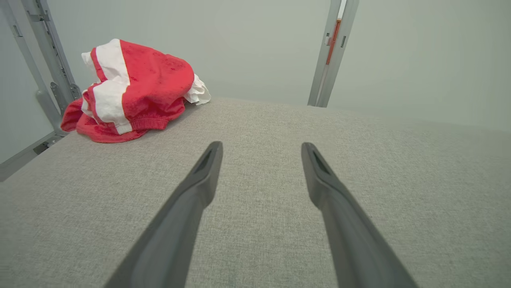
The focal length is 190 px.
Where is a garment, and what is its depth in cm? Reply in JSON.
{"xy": [128, 104], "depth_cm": 26.5}
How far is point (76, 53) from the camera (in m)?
0.730
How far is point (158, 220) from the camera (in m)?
0.062
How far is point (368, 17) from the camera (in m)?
0.600
